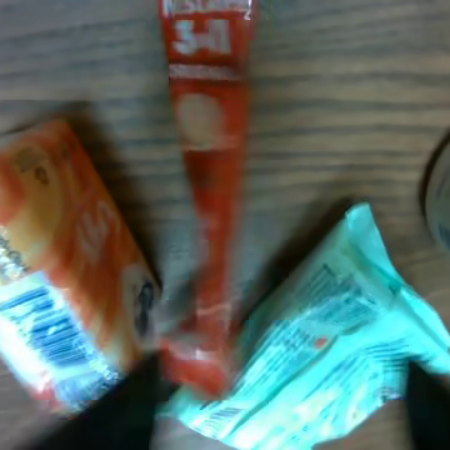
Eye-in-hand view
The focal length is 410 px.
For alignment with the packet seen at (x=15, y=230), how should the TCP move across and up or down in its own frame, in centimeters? 6.0 centimeters to the left; 3.2 centimeters up
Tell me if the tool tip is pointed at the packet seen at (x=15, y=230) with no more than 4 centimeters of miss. No
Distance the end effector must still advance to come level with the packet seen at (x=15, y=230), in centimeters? 0.9 centimeters
